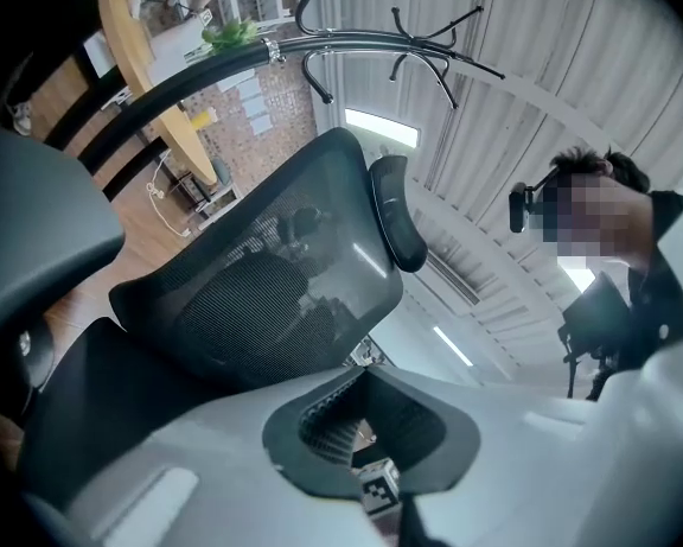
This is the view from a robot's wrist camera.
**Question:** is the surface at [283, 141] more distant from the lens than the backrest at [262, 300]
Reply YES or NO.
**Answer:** YES

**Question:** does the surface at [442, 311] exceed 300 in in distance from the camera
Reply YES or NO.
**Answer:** NO

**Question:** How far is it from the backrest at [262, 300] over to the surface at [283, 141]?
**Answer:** 312.7 cm

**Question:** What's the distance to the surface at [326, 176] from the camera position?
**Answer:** 29.4 cm

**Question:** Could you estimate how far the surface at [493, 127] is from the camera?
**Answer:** 105.6 cm

